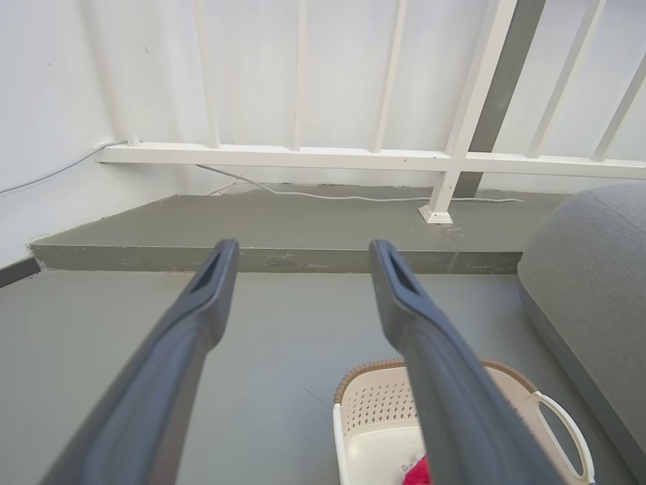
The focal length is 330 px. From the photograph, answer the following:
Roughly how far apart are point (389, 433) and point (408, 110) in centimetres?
85.1

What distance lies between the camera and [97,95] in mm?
649

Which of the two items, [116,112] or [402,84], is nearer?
[116,112]

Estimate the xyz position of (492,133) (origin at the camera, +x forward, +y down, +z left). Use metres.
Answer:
(1.009, -0.326, -0.507)

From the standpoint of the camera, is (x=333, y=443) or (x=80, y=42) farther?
(x=80, y=42)

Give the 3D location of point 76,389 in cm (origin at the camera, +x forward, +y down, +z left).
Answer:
(52.8, 25.7, 42.7)

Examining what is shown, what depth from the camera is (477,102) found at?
746 mm

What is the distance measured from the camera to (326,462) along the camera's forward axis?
50.2 centimetres

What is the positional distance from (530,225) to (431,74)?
1.668 feet

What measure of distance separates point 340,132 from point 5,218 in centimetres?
88.0

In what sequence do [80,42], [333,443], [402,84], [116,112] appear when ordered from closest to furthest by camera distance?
[333,443] < [80,42] < [116,112] < [402,84]

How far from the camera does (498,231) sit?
3.012 feet

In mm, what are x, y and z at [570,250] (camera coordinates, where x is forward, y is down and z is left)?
(587, 14, -421)

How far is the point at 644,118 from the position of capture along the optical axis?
1.053 meters

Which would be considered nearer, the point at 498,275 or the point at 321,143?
the point at 498,275

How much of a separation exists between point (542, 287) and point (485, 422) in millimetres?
703

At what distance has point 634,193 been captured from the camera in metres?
0.558

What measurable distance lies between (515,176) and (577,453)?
0.803 m

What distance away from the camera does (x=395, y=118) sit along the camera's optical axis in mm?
1005

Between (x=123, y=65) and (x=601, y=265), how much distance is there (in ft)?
3.179

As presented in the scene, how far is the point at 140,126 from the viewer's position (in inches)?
29.71

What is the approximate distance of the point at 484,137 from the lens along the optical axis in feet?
3.320

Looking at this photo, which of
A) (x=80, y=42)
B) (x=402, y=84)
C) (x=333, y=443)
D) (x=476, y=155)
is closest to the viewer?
(x=333, y=443)
